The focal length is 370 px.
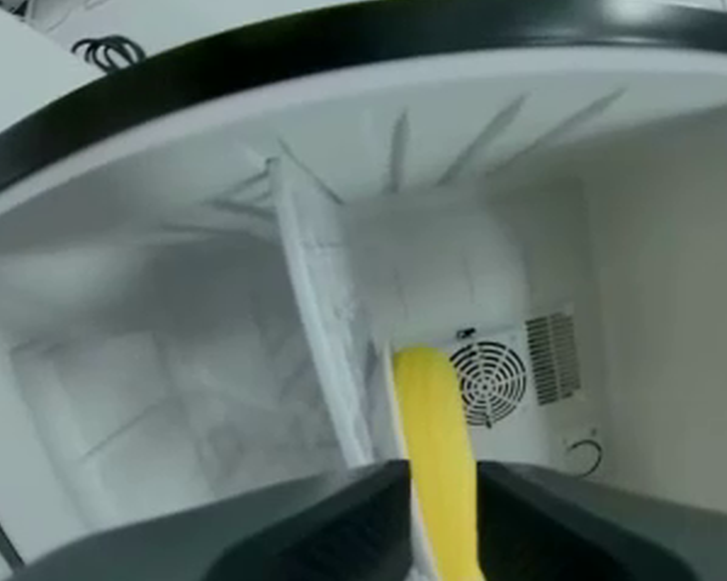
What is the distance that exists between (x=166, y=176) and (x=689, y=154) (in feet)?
0.86

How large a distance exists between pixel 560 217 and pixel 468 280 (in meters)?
0.10

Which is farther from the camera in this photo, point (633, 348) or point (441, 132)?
point (633, 348)

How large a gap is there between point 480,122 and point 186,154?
104 millimetres

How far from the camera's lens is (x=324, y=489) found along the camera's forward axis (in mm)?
85

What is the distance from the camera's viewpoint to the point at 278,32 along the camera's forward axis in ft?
0.31

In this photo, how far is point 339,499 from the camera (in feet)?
0.26

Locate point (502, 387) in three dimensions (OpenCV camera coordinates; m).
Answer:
(0.118, 0.087, 0.299)

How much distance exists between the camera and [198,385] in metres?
0.32

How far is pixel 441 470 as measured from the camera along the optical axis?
179mm

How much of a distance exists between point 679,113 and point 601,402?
28.5 centimetres

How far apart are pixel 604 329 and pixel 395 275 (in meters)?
0.20

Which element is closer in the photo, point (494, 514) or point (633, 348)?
point (494, 514)

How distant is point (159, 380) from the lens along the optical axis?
27.9 centimetres

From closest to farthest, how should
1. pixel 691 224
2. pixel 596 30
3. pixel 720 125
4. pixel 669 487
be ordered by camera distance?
pixel 596 30
pixel 720 125
pixel 691 224
pixel 669 487

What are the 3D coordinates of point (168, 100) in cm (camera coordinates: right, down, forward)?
(-5.8, -5.3, 9.8)

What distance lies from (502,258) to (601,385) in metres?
0.17

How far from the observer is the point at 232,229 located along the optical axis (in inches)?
10.18

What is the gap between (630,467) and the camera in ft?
0.93

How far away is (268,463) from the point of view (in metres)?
0.34

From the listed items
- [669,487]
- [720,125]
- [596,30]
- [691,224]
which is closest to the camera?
[596,30]

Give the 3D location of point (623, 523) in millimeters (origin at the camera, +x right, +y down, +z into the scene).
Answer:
(47, 46, 51)

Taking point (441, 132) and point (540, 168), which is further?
point (540, 168)
